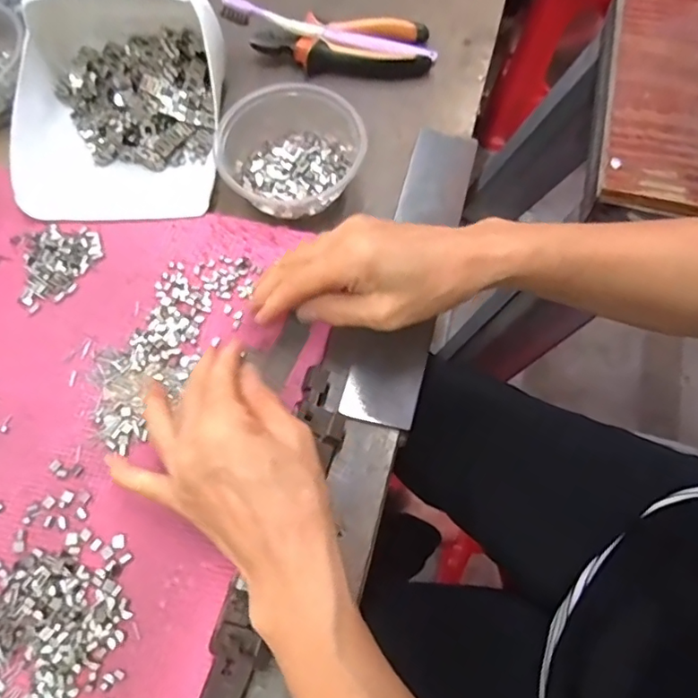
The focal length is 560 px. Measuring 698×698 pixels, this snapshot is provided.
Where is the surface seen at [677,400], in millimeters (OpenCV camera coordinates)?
(614, 97, 1037)

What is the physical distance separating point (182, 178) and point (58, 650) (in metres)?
0.327

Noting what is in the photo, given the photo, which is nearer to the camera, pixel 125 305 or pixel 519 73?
pixel 125 305

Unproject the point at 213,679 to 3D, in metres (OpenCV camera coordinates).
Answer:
(-0.071, 0.173, 0.293)

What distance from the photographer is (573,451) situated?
0.490m

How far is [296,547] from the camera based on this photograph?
0.873ft

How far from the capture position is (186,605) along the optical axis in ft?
1.071

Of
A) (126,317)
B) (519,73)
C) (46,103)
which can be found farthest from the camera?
(519,73)

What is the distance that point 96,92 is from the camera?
447 millimetres

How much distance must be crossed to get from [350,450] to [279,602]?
0.389 feet

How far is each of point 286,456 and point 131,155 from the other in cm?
29.6

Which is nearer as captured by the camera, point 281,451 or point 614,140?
point 281,451

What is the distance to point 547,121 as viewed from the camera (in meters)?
0.764

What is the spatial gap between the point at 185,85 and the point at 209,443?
315 millimetres

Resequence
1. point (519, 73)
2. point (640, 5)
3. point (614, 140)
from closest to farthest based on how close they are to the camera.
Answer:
point (614, 140)
point (640, 5)
point (519, 73)

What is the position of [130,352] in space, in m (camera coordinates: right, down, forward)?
(-0.150, 0.002, 0.383)

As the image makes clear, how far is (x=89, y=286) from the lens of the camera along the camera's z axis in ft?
1.322

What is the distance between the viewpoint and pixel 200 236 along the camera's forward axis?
418 millimetres

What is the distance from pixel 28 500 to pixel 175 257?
187mm

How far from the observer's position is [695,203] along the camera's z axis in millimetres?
474

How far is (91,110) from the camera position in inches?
17.75

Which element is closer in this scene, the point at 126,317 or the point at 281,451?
the point at 281,451

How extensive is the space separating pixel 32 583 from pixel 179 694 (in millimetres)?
108
